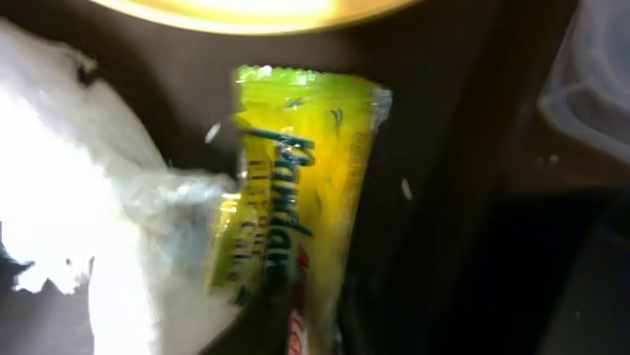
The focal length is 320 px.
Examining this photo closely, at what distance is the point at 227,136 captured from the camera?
0.316ft

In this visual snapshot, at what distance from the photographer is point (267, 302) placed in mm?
70

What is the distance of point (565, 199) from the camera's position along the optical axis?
0.346 ft

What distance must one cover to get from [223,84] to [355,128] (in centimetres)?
4.2

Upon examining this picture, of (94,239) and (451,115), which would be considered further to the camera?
(451,115)

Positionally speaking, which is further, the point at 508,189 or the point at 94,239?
the point at 508,189

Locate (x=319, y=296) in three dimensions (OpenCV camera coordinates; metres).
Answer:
(0.002, 0.033, 0.088)

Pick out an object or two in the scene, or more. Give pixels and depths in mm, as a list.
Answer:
- white napkin (90, 227): 77 mm
- green-and-yellow snack wrapper (296, 187): 84 mm

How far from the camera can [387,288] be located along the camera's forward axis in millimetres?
102

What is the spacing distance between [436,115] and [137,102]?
0.301 ft

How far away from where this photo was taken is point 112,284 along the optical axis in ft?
0.258

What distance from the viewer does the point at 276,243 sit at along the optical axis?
0.085 meters

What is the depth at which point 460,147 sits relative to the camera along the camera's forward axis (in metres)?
0.102

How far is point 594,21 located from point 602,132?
36 millimetres

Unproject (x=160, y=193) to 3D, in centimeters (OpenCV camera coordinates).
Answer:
(-3.8, 0.4, 8.1)

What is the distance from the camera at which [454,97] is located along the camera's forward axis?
0.334ft
